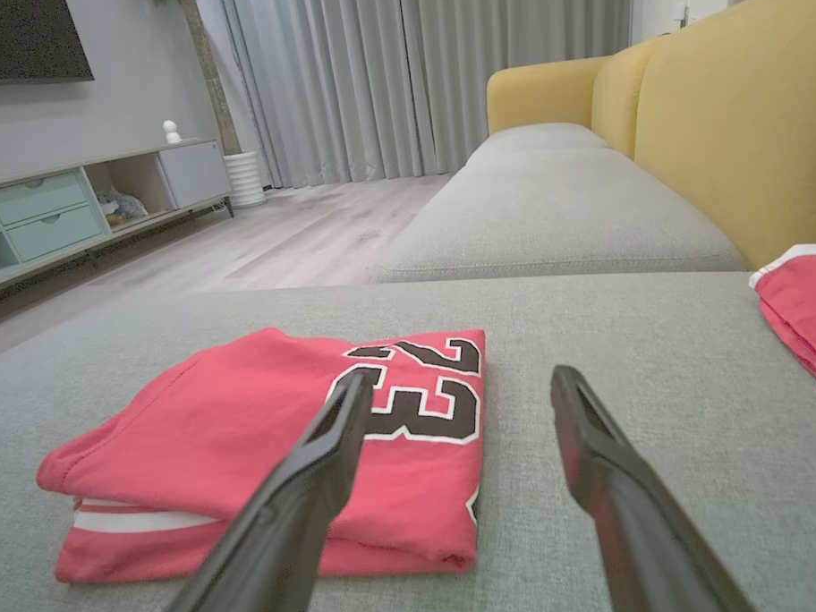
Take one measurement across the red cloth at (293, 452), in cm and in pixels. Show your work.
Real size ≈ 21.9 cm
Opposite edges: (45, 459), (481, 447)
Size in pixels = √((481 - 45)² + (459 - 447)²) = 436 px
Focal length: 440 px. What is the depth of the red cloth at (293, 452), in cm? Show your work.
Distance from the camera = focal length × real size / size in pixels = 440 × 21.9 / 436 = 22.1 cm
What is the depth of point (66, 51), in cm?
206.9
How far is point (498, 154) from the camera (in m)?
1.470
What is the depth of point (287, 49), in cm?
336.6
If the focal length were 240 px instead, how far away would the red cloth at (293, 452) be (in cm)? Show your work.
Distance from the camera = focal length × real size / size in pixels = 240 × 21.9 / 436 = 12.1 cm
